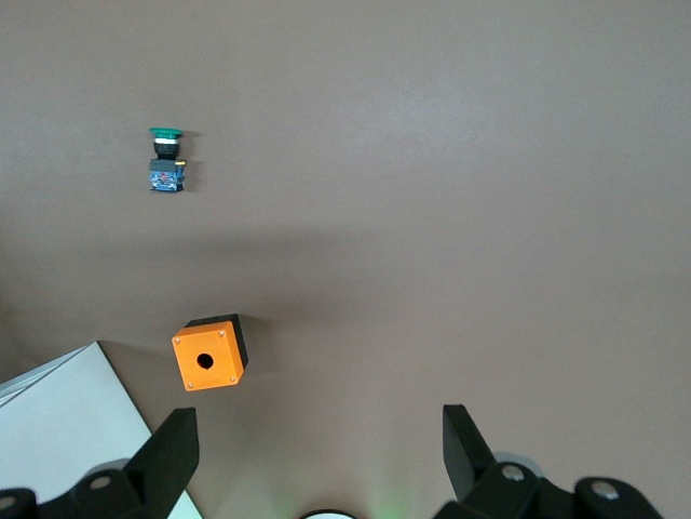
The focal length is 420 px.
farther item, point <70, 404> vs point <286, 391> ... Point <286, 391>
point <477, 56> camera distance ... 20 inches
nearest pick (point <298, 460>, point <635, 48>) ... Point <635, 48>
